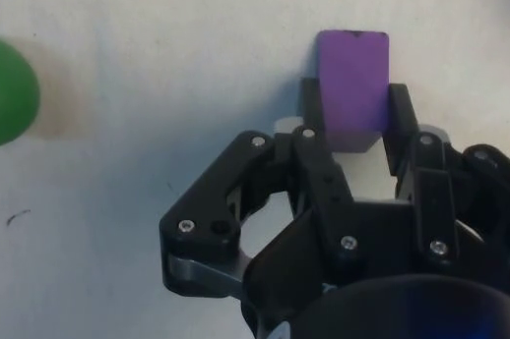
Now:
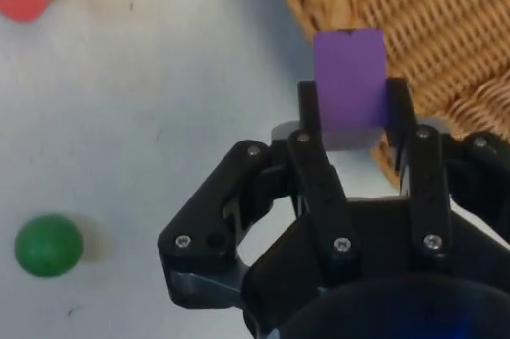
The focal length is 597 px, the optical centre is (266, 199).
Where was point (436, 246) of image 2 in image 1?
moved
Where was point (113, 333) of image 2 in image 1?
[77, 261]
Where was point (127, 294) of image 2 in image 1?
[107, 199]
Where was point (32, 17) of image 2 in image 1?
out of view
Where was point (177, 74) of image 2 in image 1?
out of view
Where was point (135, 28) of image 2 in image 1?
out of view
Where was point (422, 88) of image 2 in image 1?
out of view
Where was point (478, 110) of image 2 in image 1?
out of view
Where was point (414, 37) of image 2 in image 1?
out of view
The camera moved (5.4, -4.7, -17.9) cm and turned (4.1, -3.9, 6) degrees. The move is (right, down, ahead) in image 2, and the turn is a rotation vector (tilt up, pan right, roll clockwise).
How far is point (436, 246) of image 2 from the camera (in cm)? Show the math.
In image 1: it moved, so can't triangulate
Estimated depth ~ 13.2 cm
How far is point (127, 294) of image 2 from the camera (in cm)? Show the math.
In image 1: (107, 199)
Lens distortion: small
With the camera's turn undone = (107, 199) rotated by (-4.1, 3.9, -6) degrees = (152, 256)
Parallax in y = 256 - 294 = -38 px
Pixels from centre = 256 - 199 = 57 px
Depth = (focal length * move down - pixels from centre * move ahead) / parallax = (597 * (-4.7) - 57 * (-17.9)) / (-38) = (-2805.9 - (-1020.3)) / (-38) = -1785.6 / (-38) = 47.0 cm
